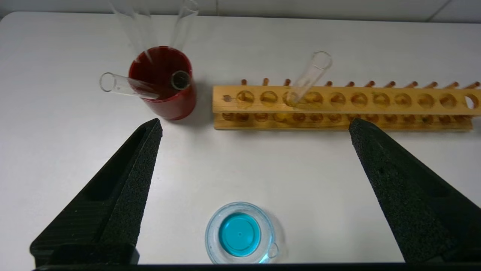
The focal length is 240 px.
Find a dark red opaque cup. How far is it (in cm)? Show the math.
Pixel: (174, 104)
Edge pixels: (148, 50), (186, 116)
Apparent size = √((186 - 148)² + (116 - 50)²) = 76 px
Physical size ≈ 10.8 cm
Distance = focal length × physical size / apparent size = 240 × 10.8 / 76 = 34.1 cm
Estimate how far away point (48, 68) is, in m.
0.41
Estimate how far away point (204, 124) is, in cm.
39.0
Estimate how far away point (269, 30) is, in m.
0.44
